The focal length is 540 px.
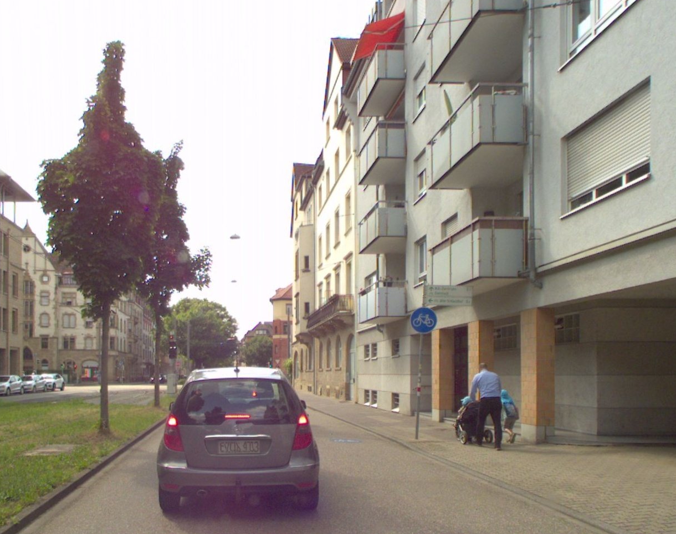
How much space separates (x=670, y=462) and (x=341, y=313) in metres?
19.8

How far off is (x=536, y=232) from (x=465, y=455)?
194 inches

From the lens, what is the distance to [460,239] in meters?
13.4

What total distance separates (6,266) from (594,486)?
48.6 metres

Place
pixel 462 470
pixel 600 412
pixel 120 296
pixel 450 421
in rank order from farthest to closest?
pixel 450 421 → pixel 600 412 → pixel 120 296 → pixel 462 470

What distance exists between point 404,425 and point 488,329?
3.51 meters

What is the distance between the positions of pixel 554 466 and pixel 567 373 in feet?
15.4

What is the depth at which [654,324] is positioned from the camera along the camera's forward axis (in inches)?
500

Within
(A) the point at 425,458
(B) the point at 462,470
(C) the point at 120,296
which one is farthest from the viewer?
(C) the point at 120,296

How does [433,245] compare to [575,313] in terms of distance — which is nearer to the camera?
[575,313]

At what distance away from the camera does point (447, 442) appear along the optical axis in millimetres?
11953

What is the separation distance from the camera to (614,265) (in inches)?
399

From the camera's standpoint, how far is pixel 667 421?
1237cm

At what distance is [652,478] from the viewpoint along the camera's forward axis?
790cm

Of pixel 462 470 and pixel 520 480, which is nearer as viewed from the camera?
pixel 520 480

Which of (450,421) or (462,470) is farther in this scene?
(450,421)

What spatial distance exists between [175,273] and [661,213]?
1600 centimetres

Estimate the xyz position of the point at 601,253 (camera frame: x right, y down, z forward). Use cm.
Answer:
(436, -10, 1050)

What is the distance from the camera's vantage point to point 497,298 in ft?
45.4

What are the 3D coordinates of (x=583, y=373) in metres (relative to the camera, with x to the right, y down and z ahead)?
(5.19, 2.37, 12.73)

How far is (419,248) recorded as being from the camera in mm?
19789

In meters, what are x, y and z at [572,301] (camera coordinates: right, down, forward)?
(4.40, 0.78, 11.59)

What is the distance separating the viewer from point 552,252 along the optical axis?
1188 centimetres
